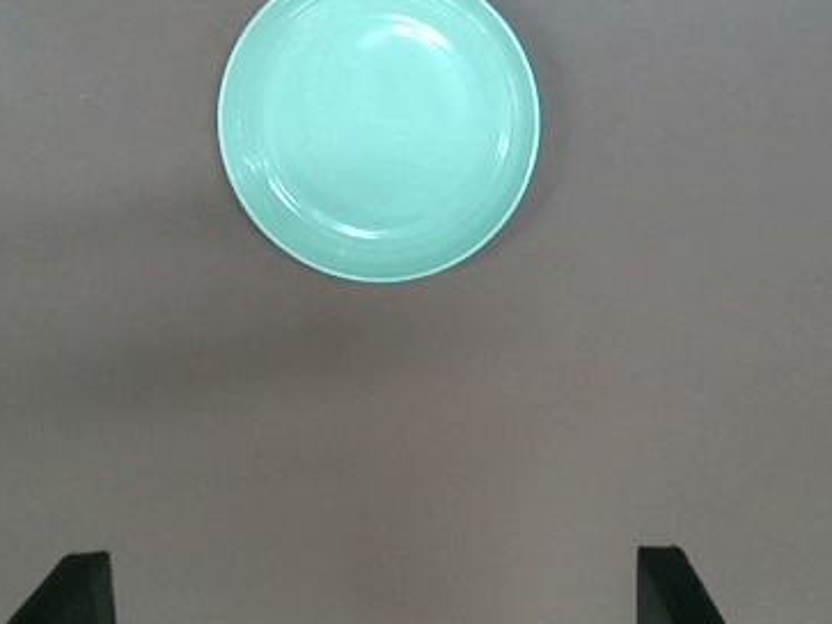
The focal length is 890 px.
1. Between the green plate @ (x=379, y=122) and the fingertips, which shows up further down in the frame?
the fingertips
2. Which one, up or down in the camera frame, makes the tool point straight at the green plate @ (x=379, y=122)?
up
